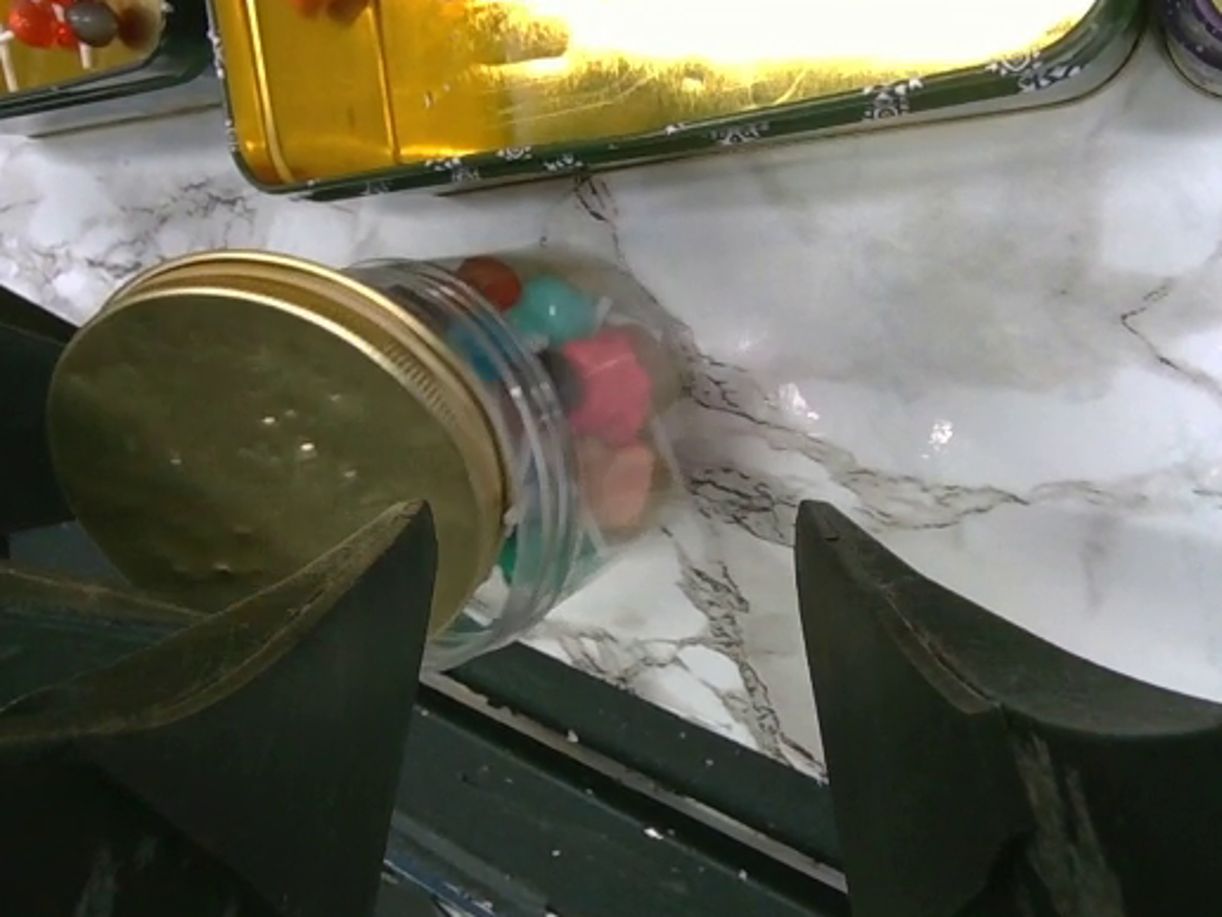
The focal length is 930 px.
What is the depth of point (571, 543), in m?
0.180
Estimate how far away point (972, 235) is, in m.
0.179
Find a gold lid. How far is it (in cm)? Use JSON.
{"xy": [247, 406], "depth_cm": 15.5}
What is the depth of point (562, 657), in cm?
25.0
